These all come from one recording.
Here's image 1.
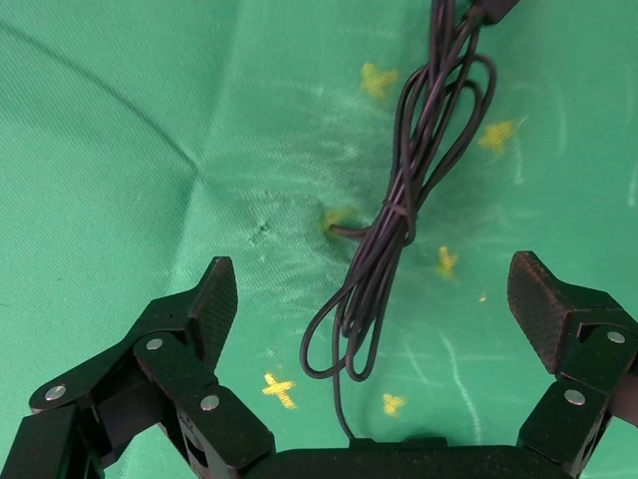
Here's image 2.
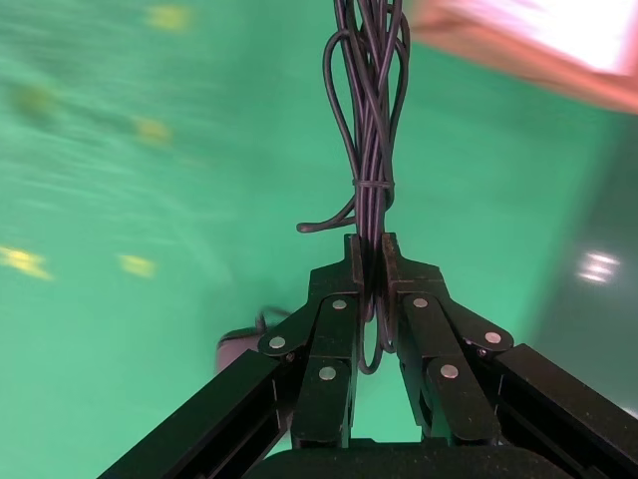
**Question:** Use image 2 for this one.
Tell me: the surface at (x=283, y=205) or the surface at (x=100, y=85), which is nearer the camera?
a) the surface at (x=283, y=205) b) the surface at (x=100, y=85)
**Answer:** b)

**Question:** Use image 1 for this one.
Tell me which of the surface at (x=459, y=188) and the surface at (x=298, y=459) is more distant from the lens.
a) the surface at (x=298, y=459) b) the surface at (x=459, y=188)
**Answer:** b)

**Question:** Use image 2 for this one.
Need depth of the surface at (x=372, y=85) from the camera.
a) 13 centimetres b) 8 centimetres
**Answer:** a)

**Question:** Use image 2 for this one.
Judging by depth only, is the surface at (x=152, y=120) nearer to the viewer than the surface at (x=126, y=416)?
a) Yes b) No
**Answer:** a)

